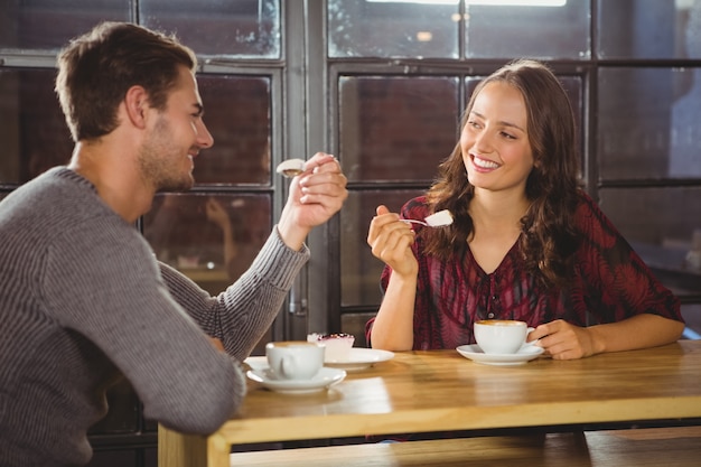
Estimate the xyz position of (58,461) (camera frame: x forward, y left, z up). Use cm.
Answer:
(142, 47, -37)

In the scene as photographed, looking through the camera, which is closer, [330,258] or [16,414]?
[16,414]

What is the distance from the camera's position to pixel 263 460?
1839 mm

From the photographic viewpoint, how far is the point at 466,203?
2357mm

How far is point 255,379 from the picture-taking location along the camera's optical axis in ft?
4.93

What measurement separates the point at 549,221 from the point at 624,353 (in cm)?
45

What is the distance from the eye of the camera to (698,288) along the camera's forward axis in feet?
10.1

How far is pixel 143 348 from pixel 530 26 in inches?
83.5

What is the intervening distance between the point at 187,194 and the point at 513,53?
1169mm

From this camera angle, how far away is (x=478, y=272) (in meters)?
2.24

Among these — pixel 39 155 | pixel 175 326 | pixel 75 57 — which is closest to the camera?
pixel 175 326

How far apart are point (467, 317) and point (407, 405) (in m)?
0.87

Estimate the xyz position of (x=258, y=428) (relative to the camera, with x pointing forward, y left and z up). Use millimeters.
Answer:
(1296, 135, -285)

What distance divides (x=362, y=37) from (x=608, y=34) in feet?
2.77

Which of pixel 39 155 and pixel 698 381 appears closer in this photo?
pixel 698 381

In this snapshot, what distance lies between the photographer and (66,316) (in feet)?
4.28

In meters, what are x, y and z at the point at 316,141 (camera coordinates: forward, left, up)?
(2.83, 0.11, 0.29)

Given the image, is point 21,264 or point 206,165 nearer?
point 21,264

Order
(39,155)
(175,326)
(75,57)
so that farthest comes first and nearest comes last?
1. (39,155)
2. (75,57)
3. (175,326)

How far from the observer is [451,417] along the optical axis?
136cm

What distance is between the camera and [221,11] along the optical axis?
280 cm

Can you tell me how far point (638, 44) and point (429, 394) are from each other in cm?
198

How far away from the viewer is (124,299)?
50.1 inches
